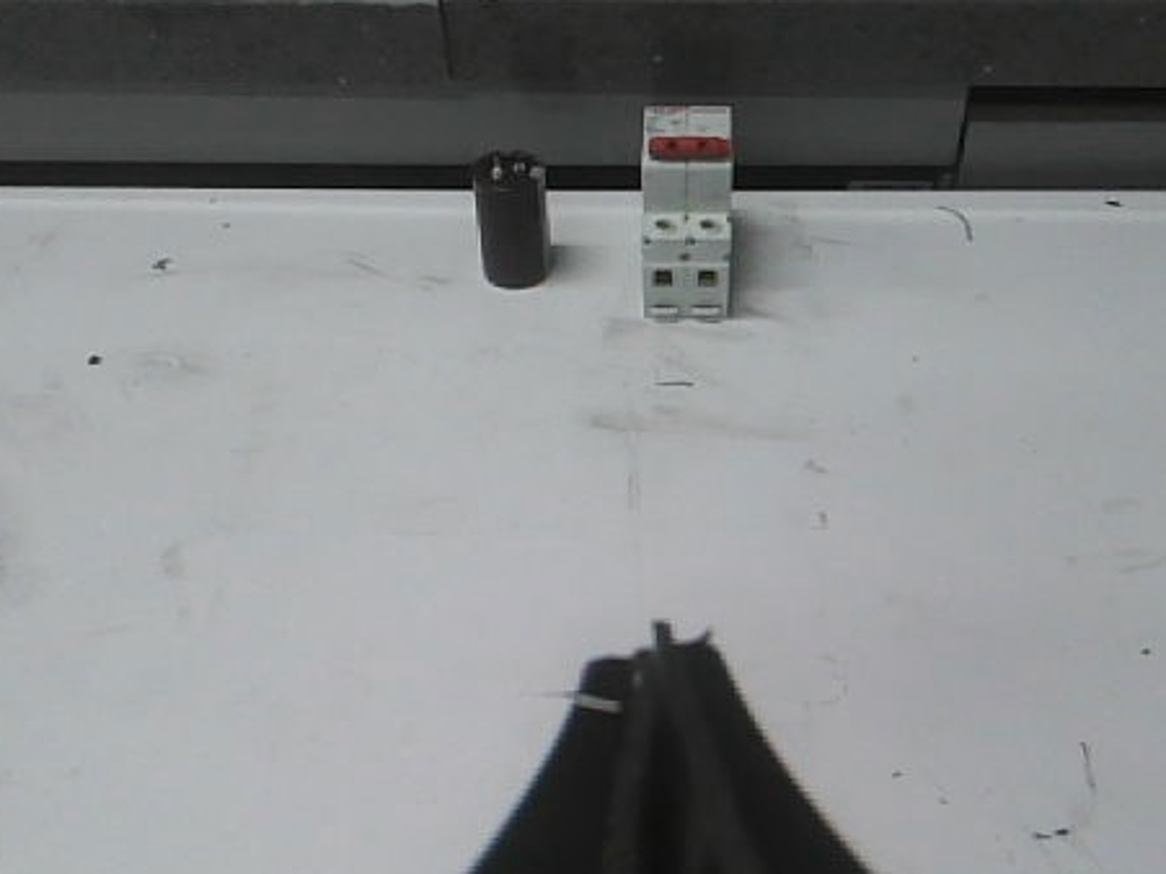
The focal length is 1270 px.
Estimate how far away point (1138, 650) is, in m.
0.40
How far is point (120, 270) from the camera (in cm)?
55.1
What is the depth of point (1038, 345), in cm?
50.5
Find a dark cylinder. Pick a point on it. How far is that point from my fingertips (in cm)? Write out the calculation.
Where the fingertips would meet: at (667, 751), depth ≈ 11.7 cm
Dark cylinder: at (508, 179), depth ≈ 50.6 cm
Ahead = object depth − fingertip depth = 50.6 − 11.7 = 38.9 cm
Right of the fingertips ≈ -5.4 cm
Down from the fingertips ≈ -12.0 cm
Distance = √(ahead² + right² + down²) = √(38.9² + (-5.4)² + (-12.0)²) = 41.1 cm
